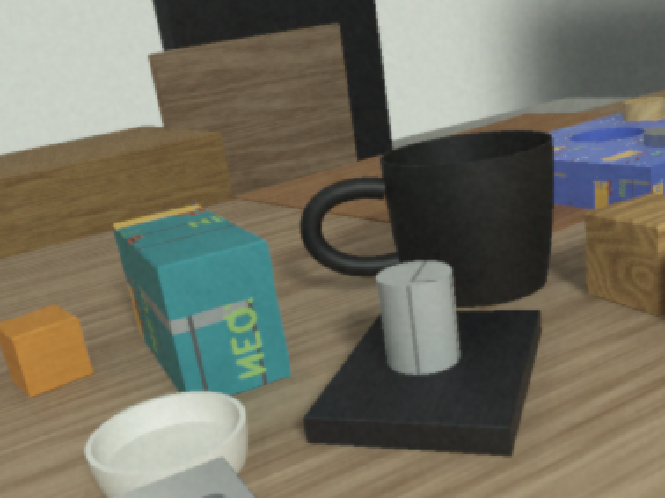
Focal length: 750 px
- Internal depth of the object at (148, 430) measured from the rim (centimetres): 1
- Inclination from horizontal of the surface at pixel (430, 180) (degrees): 89
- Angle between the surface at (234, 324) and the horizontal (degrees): 90
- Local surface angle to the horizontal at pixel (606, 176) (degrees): 90
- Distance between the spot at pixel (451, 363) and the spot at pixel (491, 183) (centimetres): 9
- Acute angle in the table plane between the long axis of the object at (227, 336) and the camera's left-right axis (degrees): 65
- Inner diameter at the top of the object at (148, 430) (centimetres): 5
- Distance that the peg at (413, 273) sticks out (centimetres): 3
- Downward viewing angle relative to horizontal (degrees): 16
